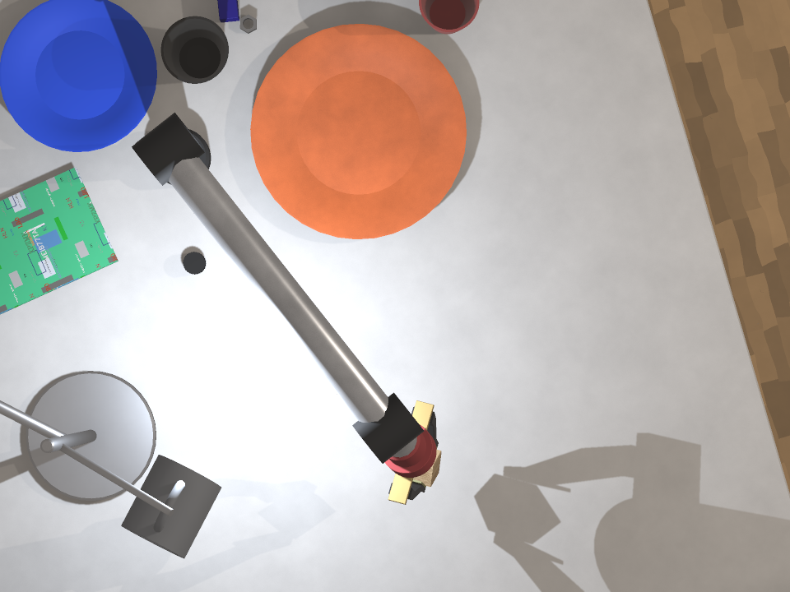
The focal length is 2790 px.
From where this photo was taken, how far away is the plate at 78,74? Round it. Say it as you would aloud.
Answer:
Three hundred thirty-three centimetres
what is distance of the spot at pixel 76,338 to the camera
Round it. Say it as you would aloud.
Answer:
Three hundred thirty-two centimetres
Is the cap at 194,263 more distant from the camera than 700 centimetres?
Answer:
No
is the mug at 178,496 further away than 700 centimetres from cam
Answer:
No
